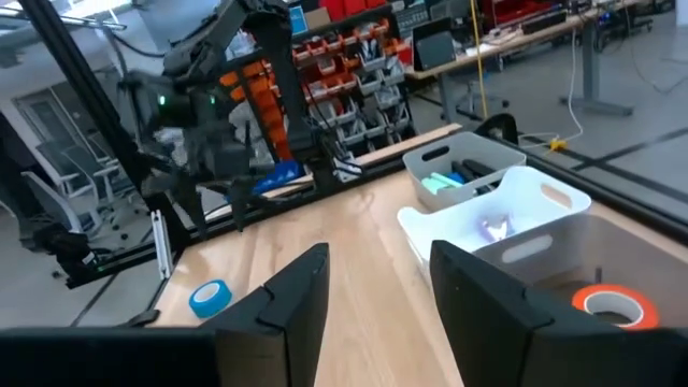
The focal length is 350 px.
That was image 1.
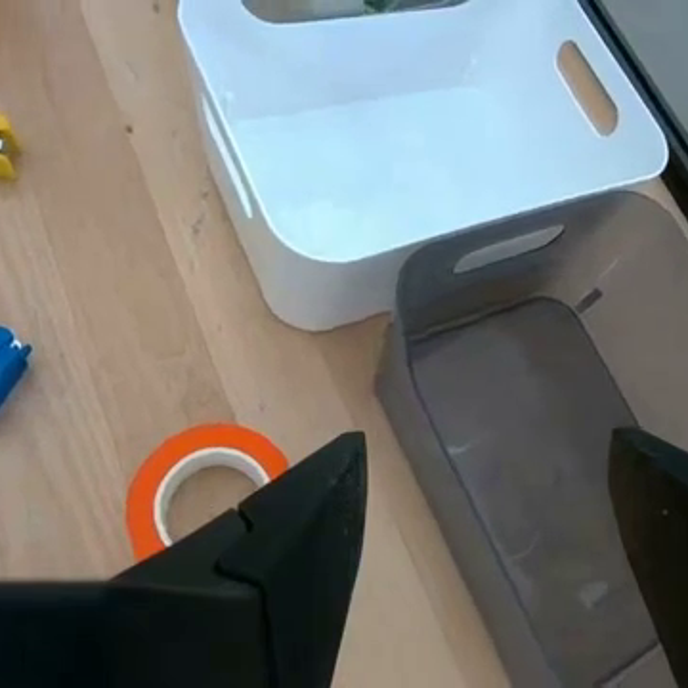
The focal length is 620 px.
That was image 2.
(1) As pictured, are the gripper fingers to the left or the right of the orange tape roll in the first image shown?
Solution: Left
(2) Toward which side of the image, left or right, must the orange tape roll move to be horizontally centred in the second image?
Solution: Right
